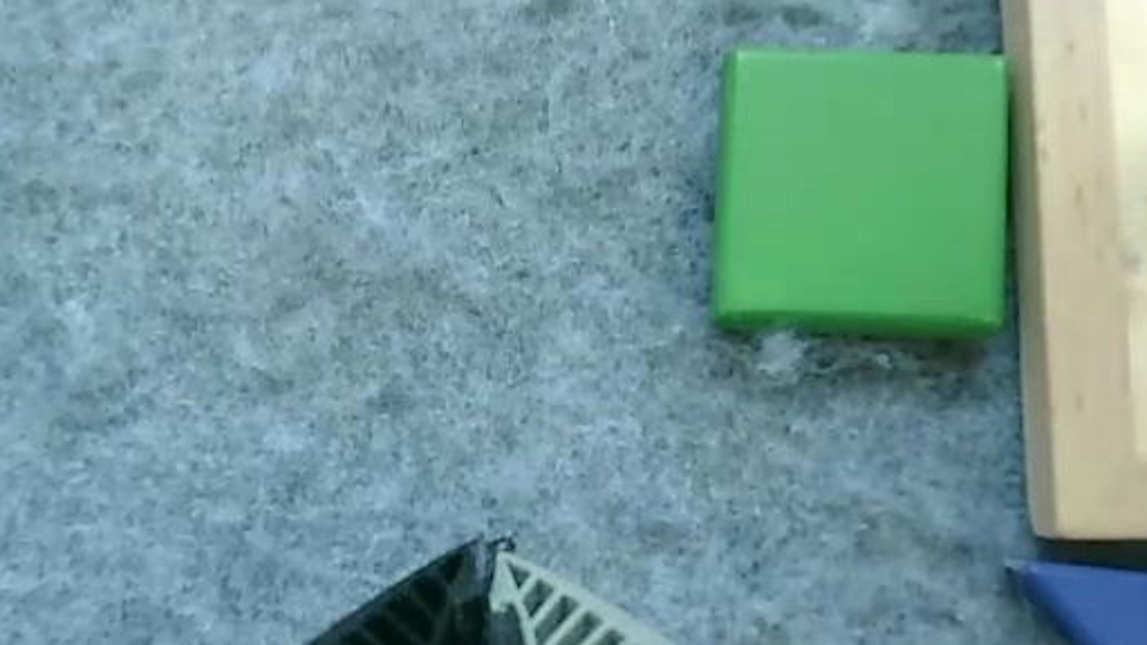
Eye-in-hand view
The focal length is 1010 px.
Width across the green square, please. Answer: To fit around the green square, the fingers should spread 3.5 cm.
